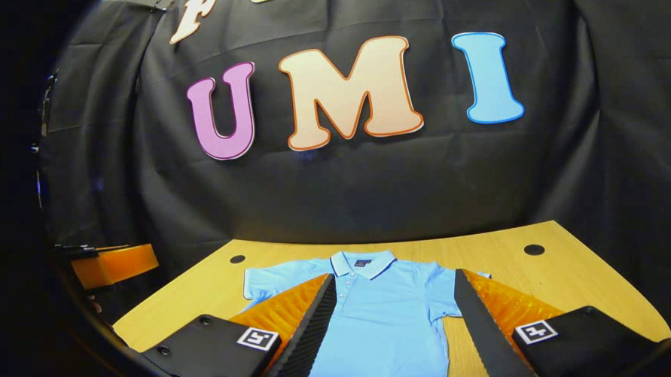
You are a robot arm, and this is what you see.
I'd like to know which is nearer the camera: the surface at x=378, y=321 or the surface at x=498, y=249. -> surface at x=378, y=321
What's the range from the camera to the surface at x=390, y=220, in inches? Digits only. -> 25.3
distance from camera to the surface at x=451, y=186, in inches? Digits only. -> 22.7
